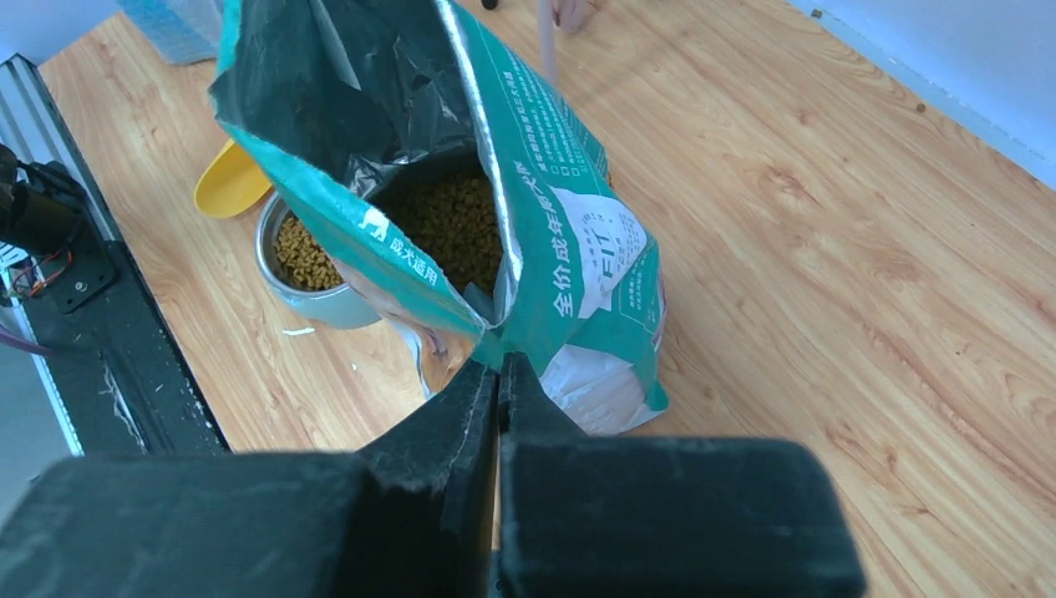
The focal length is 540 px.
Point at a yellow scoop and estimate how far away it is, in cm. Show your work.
Pixel: (232, 187)
Endpoints: (208, 167), (248, 207)
Apparent span = √((248 - 208)² + (207 - 167)²) = 57 px
Real span ≈ 5.4 cm
Distance from the camera = focal length × real span / apparent span = 540 × 5.4 / 57 = 51.2 cm
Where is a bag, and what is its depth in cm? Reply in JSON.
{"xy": [379, 102], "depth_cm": 22.6}
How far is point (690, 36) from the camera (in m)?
0.550
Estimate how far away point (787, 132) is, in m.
0.502
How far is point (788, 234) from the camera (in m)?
0.472
